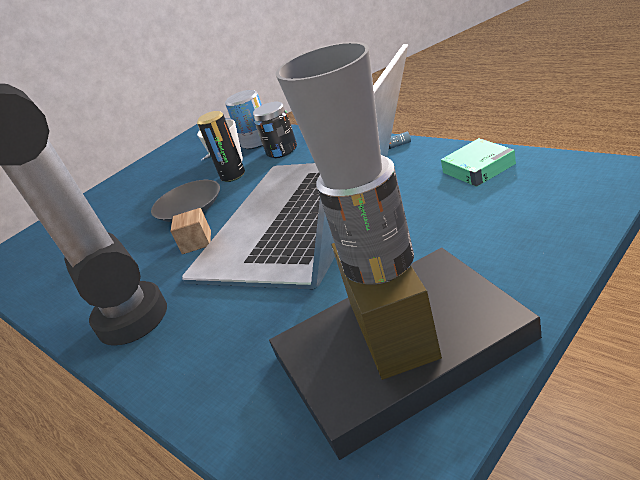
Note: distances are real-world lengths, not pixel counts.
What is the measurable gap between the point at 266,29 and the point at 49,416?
265.7cm

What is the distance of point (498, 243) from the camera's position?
0.762 m

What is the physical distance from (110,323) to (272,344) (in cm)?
26.3

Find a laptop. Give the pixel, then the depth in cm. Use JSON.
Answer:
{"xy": [287, 218], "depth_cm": 94.2}

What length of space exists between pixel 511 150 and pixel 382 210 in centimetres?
46.8

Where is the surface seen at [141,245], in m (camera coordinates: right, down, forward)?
(-0.321, 0.010, 1.032)

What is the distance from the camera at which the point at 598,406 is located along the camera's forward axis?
1.525m

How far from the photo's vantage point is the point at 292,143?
1.176 meters

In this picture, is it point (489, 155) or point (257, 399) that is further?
point (489, 155)

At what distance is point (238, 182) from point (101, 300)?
444 mm

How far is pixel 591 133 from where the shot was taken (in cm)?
267.4

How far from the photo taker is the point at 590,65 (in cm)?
329.0

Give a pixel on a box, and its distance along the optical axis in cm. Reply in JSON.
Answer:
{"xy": [353, 375], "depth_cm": 59.8}

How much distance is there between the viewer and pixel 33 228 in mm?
1230

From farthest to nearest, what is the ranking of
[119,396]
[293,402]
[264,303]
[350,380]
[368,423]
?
[264,303] > [119,396] > [293,402] > [350,380] > [368,423]

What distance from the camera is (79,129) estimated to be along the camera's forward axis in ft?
11.199

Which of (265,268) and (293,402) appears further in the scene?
(265,268)

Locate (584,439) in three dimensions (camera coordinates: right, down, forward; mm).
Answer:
(673, 508, 1460)

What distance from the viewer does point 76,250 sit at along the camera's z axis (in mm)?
736
